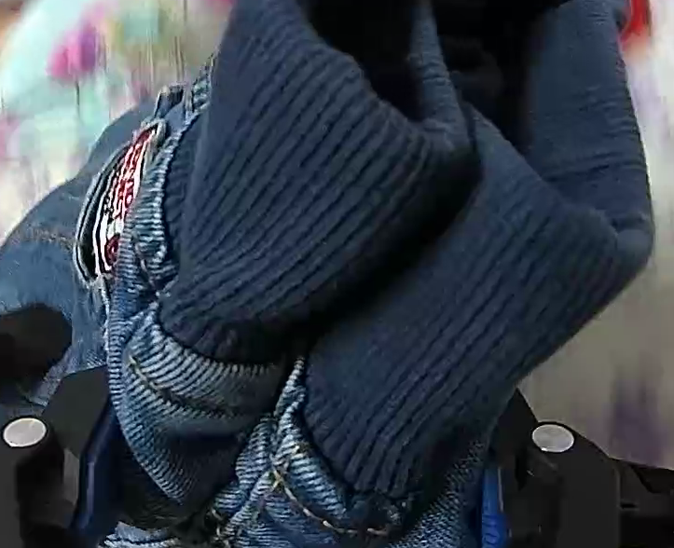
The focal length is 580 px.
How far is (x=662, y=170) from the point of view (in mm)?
261

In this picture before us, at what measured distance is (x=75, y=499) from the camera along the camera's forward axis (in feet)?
0.238

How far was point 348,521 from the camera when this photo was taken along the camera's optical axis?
0.279 ft

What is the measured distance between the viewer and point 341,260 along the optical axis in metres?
0.070

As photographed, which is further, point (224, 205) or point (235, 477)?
point (235, 477)

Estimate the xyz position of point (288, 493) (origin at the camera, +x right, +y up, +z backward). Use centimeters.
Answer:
(-0.7, -3.4, -8.5)

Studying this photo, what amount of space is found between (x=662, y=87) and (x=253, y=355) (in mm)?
309

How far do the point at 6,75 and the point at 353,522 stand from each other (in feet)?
2.143

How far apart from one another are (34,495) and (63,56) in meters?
0.492

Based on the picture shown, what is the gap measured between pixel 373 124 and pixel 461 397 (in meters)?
0.038

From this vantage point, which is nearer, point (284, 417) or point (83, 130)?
point (284, 417)

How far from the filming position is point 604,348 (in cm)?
23.1

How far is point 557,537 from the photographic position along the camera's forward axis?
2.62 inches

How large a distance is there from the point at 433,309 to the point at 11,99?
2.050 ft

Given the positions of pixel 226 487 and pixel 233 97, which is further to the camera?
pixel 226 487

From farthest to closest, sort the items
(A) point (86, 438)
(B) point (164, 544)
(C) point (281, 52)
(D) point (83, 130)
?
(D) point (83, 130) > (B) point (164, 544) > (A) point (86, 438) > (C) point (281, 52)

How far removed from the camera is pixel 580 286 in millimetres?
67

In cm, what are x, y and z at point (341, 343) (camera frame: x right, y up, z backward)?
(0.1, -1.0, -8.0)

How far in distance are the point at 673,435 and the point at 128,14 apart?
0.490 metres

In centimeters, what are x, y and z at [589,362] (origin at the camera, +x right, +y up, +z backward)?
(10.9, -4.1, -23.2)

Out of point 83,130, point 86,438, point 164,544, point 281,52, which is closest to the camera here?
point 281,52

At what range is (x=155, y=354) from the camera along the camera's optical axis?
81 mm

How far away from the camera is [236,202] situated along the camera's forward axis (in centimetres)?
7.1
